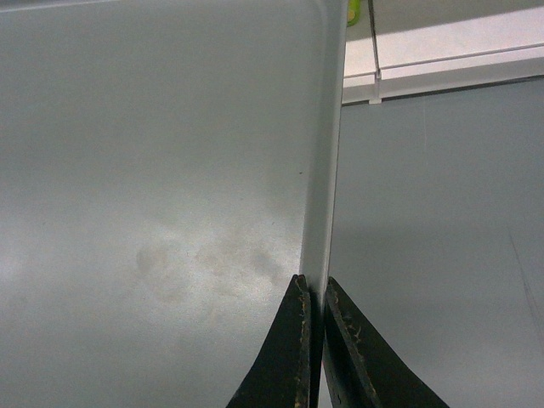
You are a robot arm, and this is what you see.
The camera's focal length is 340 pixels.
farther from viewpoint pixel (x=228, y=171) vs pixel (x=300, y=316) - pixel (x=228, y=171)
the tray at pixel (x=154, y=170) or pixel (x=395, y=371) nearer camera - pixel (x=395, y=371)
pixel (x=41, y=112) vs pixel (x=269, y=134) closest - pixel (x=269, y=134)
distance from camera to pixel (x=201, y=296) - 109 millimetres
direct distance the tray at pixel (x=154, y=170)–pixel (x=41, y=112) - 67 millimetres
